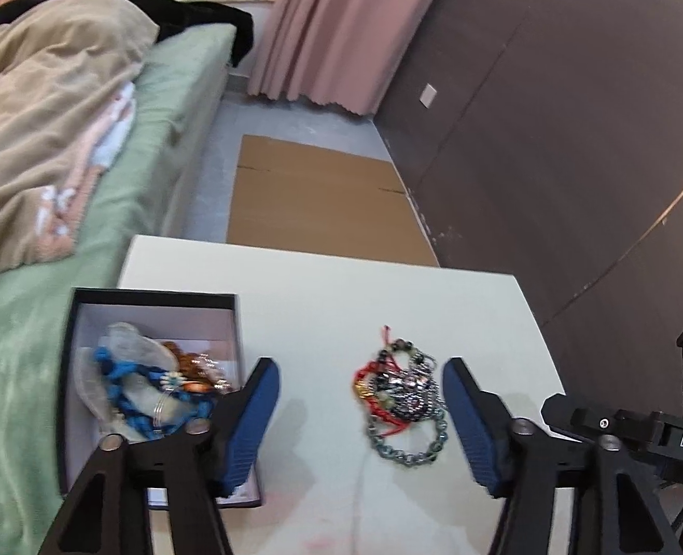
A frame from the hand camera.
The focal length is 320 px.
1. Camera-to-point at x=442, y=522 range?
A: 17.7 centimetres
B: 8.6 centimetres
A
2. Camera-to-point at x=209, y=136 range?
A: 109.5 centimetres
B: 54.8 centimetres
A
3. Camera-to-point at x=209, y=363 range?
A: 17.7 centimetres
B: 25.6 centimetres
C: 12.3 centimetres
A
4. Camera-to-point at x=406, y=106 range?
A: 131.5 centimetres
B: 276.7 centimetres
A
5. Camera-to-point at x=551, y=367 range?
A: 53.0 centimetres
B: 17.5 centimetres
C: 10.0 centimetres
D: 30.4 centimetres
D
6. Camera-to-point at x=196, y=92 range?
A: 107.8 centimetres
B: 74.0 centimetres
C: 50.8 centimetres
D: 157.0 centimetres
C
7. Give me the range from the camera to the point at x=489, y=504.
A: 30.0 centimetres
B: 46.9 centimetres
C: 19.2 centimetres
C
